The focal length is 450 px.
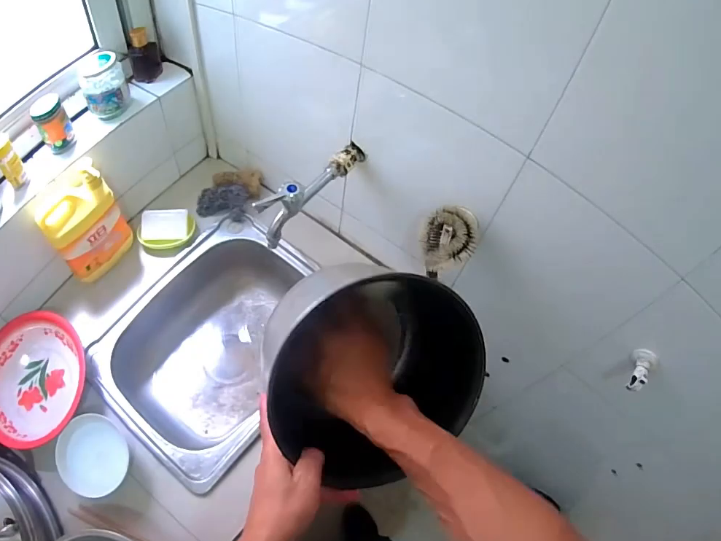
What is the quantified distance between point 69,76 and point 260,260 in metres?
0.559

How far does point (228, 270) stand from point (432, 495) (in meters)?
0.680

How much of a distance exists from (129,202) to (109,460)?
20.17 inches

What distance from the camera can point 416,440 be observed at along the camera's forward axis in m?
0.389

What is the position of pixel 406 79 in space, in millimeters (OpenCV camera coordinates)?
(114, -469, 1023)

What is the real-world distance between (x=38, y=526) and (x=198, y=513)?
1.039 ft

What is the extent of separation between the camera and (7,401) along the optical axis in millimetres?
620

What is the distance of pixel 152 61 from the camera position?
75.4cm

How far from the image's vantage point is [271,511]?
0.352 meters

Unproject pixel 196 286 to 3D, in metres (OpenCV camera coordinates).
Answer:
(-0.335, 0.027, 0.873)

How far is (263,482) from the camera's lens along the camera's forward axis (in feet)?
1.240

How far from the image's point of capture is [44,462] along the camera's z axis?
59.2 cm

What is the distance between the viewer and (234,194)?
2.871 ft

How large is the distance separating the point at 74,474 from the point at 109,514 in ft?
0.335

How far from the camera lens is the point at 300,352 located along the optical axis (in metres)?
0.431

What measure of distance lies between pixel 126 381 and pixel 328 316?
1.727ft

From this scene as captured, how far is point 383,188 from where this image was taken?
0.750 metres

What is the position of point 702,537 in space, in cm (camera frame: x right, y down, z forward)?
(88.3, 63.4, 72.8)
